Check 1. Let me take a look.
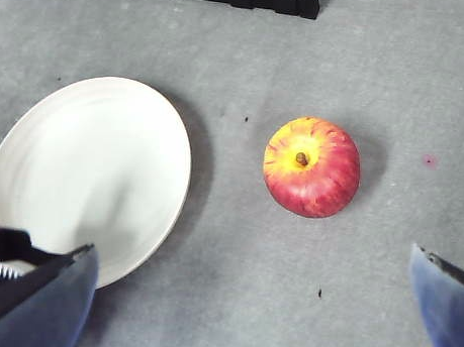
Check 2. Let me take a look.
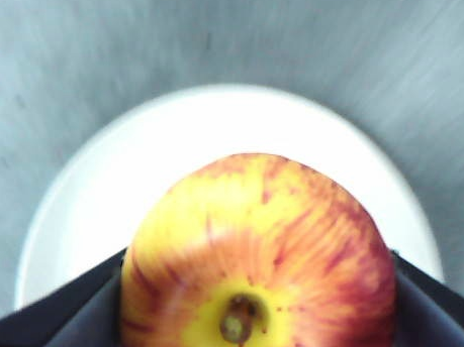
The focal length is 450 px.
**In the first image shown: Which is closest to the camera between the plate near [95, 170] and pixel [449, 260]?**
pixel [449, 260]

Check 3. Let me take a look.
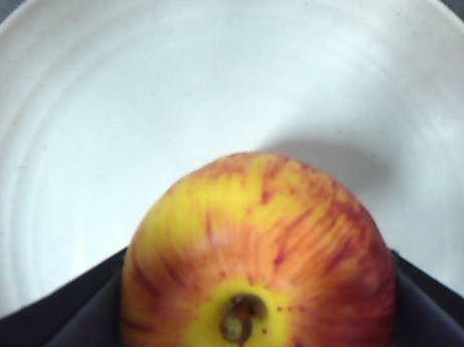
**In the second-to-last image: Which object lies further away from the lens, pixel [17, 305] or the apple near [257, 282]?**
pixel [17, 305]

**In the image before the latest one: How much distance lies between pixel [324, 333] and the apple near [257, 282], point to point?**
1.7 cm

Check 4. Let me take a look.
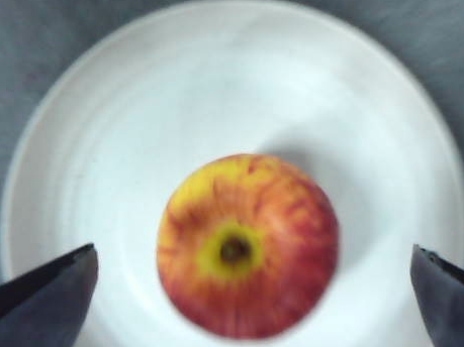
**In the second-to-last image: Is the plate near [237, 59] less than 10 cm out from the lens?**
no

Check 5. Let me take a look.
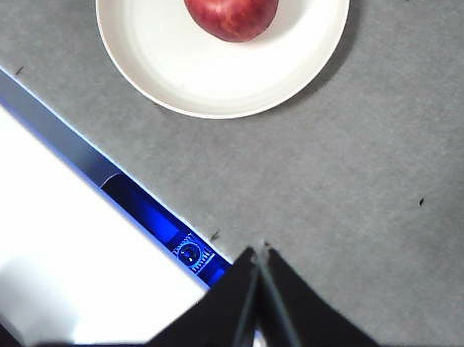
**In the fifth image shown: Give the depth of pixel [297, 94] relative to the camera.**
36.6 cm

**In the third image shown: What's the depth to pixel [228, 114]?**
16.3 cm

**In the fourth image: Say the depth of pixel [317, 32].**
19.9 cm

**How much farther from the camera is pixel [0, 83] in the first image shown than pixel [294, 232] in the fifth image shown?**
16.4 cm

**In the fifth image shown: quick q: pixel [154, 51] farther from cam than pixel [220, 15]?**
yes

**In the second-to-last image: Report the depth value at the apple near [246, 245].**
15.4 cm

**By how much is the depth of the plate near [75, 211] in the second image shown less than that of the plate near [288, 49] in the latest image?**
11.5 cm

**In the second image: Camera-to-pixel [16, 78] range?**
29.1 cm

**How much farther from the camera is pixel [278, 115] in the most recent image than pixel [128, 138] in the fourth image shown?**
14.0 cm

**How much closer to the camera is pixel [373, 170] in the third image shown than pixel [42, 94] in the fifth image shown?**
23.9 cm

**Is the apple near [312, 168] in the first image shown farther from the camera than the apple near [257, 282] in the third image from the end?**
yes

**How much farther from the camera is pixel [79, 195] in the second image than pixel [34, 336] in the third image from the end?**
16.7 cm

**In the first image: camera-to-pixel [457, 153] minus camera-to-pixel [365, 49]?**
-5.6 cm

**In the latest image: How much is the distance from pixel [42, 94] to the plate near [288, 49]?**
20.8 cm

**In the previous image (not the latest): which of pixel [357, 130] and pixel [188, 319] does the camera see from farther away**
pixel [357, 130]

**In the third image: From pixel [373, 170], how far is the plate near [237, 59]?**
6.2 cm

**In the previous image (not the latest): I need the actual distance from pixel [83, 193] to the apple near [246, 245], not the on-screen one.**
10.6 cm

